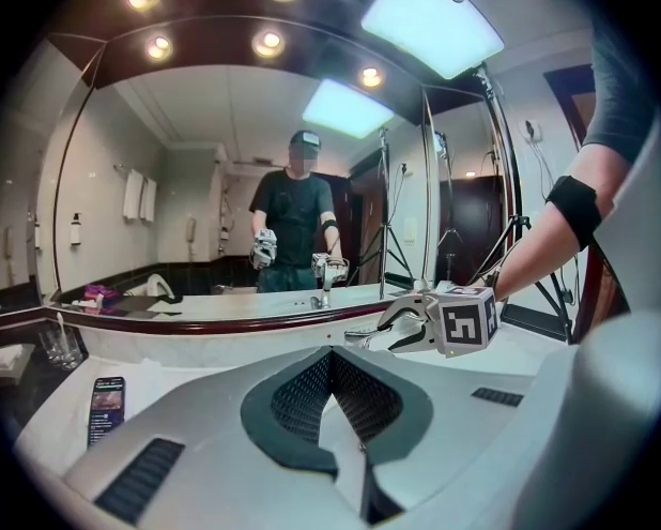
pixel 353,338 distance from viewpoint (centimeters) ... 33.6
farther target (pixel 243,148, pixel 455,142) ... pixel 243,148
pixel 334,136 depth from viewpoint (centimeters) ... 149.9
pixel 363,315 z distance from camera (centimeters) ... 45.7
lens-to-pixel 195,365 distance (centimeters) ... 28.4
